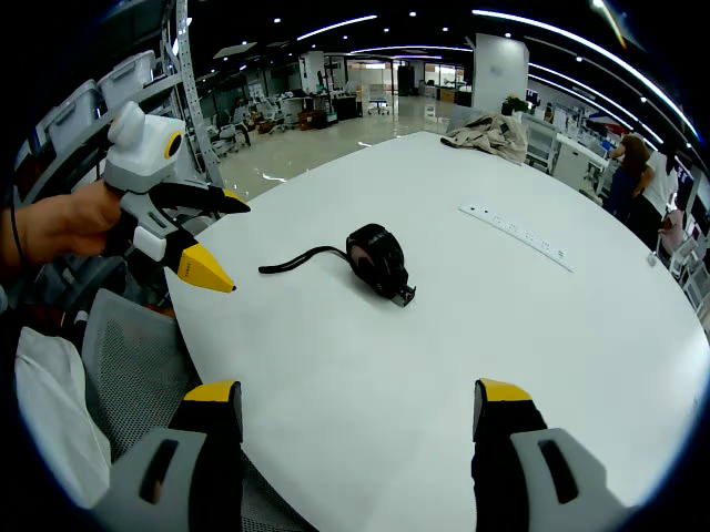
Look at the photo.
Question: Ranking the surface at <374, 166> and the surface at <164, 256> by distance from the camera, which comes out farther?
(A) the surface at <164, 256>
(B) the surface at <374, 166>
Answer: B

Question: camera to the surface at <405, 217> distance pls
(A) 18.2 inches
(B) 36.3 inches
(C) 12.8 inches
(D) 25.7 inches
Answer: A

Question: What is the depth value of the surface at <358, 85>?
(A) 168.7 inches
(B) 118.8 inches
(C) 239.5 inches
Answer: A

